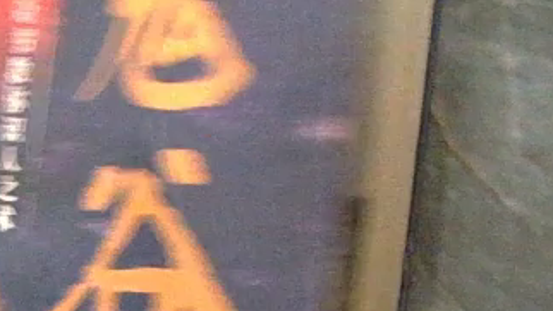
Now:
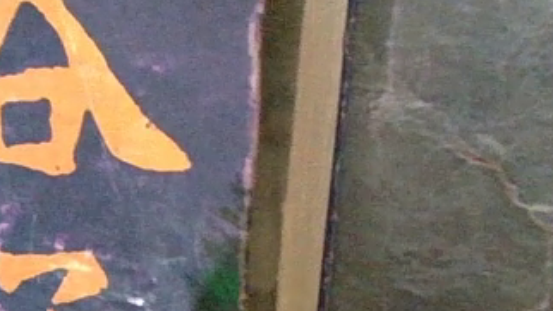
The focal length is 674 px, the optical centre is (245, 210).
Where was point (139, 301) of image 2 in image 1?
out of view
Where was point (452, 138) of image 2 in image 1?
out of view
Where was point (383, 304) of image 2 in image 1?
out of view
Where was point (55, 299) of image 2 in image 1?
out of view
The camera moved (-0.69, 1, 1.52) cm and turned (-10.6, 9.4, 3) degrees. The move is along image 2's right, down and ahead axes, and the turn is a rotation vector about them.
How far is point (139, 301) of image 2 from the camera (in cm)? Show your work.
Match in image 1: out of view, so can't triangulate
Depth ≈ 10.0 cm
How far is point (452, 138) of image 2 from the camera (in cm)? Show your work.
Match in image 1: out of view, so can't triangulate
Depth ≈ 8.9 cm
